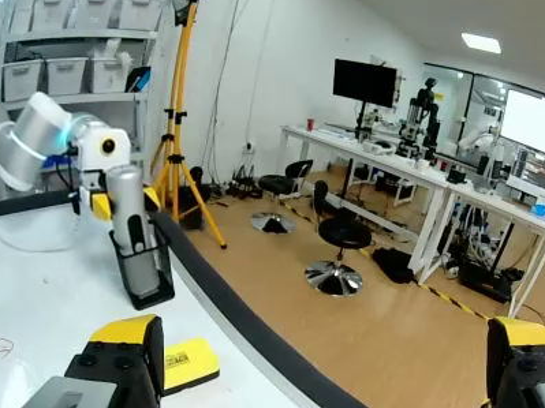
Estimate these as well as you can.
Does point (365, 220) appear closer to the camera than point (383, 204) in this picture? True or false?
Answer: True.
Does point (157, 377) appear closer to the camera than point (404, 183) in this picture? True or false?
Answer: True.
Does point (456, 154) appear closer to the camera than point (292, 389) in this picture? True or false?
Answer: False.
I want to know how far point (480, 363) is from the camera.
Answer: About 1.06 m.
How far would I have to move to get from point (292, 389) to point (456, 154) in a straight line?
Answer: About 3.20 m.
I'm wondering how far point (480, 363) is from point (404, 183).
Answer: About 2.55 m.
